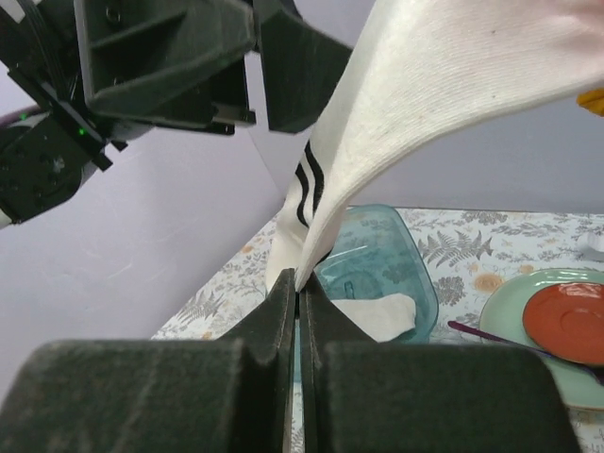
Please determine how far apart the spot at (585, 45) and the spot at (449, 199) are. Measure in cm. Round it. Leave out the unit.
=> 71
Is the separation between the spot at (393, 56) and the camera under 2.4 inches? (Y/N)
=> N.
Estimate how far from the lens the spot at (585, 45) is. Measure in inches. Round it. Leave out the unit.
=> 3
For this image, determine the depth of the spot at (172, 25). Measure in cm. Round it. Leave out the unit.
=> 14
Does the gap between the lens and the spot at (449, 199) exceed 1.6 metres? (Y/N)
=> N.
